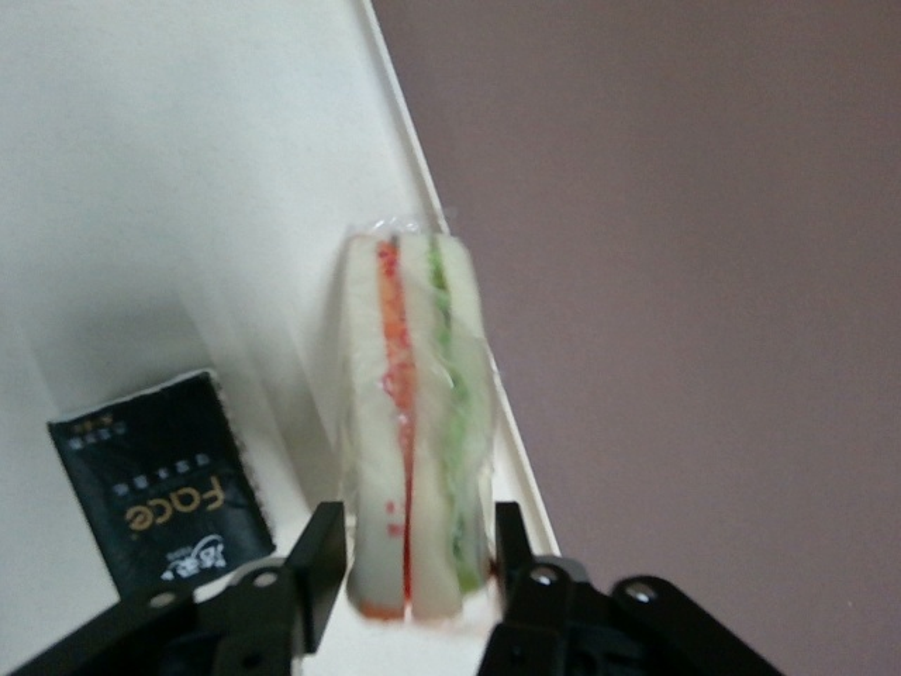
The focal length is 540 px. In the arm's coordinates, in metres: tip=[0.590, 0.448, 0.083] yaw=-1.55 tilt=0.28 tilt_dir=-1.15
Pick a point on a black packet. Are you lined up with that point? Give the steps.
Black packet: pixel (162, 502)
Going straight down, the gripper lands at: (422, 525)
Offset right in the image ≈ -0.082 m
Offset up in the image ≈ -0.003 m
Image right, in the arm's axes = (cos(yaw), sin(yaw)) = (cos(-1.55), sin(-1.55)) = (0.021, -1.000)
Image up, in the arm's axes = (-sin(yaw), cos(yaw)) = (1.000, 0.021)
Move = offset right × image right + offset up × image up = -0.082 × (0.021, -1.000) + (-0.003) × (1.000, 0.021) = (-0.005, 0.082) m
Target = tip + move = (0.590, 0.448) + (-0.005, 0.082) = (0.585, 0.530) m
Distance to move = √((-0.005)² + 0.082²) = 0.082 m
Lined up (within 0.02 m)? 0.082 ≥ 0.02, so no
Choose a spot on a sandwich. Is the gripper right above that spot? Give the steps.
Sandwich: pixel (417, 423)
Going straight down, the gripper lands at: (422, 525)
Offset right in the image ≈ 0.002 m
Offset up in the image ≈ 0.027 m
Image right, in the arm's axes = (cos(yaw), sin(yaw)) = (cos(-1.55), sin(-1.55)) = (0.021, -1.000)
Image up, in the arm's axes = (-sin(yaw), cos(yaw)) = (1.000, 0.021)
Move = offset right × image right + offset up × image up = 0.002 × (0.021, -1.000) + 0.027 × (1.000, 0.021) = (0.027, -0.001) m
Target = tip + move = (0.590, 0.448) + (0.027, -0.001) = (0.617, 0.447) m
Distance to move = √(0.027² + (-0.001)²) = 0.027 m
Lined up (within 0.02 m)? 0.027 ≥ 0.02, so no
